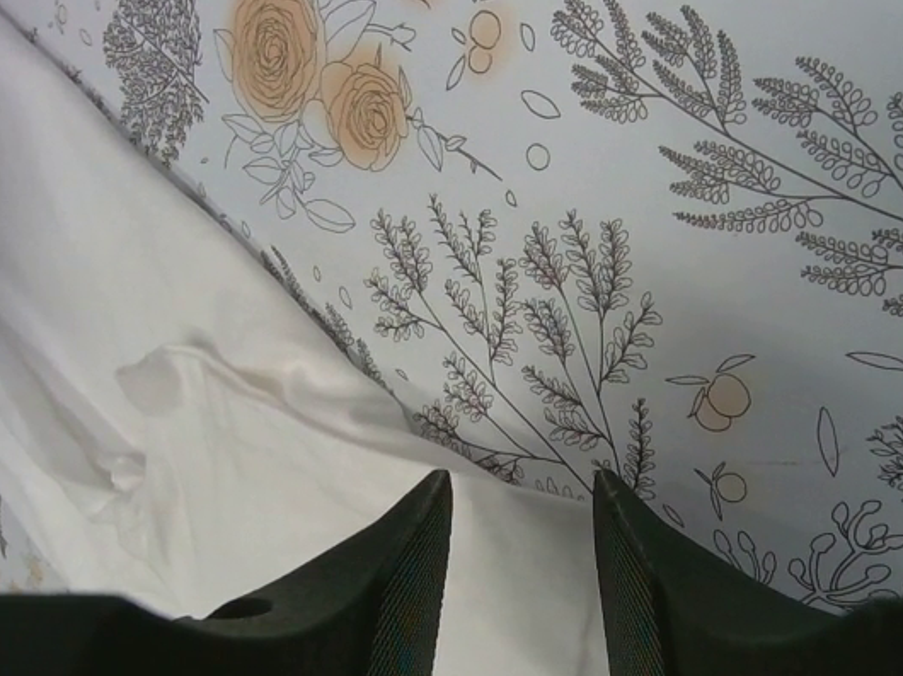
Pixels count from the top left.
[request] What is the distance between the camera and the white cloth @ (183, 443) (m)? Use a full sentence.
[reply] Measured from the camera, the white cloth is 0.240 m away.
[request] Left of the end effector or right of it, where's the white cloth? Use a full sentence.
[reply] In the photo, the white cloth is found to the left of the gripper.
